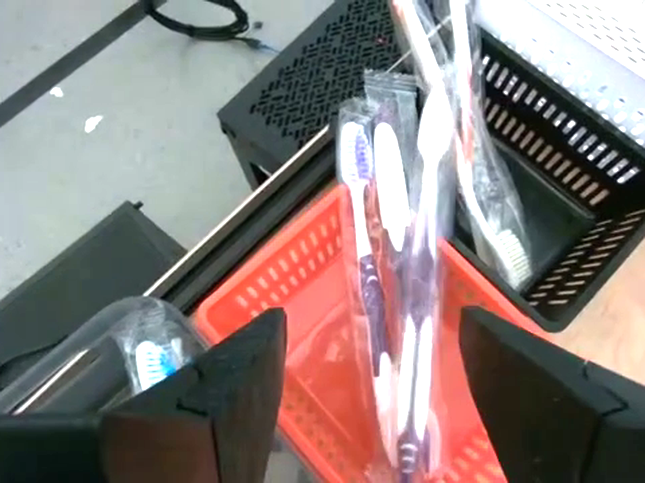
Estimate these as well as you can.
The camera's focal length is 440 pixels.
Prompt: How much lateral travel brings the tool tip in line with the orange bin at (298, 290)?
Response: 2.9 cm to the left.

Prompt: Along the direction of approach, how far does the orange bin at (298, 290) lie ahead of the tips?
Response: 13.1 cm.

